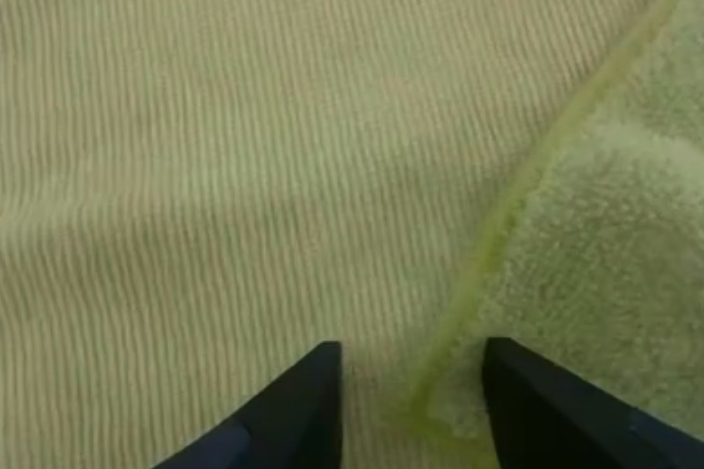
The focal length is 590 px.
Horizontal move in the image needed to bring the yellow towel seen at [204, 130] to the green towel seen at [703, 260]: right.
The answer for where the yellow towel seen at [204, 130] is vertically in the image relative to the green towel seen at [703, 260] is up.
